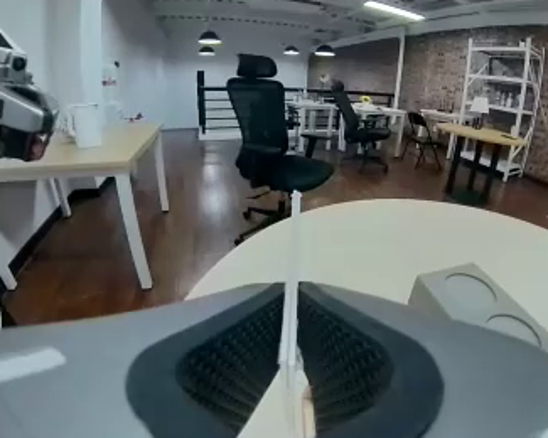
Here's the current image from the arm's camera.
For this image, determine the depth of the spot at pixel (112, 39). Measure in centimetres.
Somewhere near 258.9 centimetres.

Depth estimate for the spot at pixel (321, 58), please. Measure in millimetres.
Its depth is about 6034 millimetres.

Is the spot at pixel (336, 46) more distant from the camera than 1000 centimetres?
no

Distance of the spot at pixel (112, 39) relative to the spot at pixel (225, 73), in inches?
Estimated: 128.5 inches.

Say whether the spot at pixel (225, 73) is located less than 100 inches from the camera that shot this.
no

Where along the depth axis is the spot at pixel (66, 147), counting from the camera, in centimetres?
Approximately 116.4 centimetres.

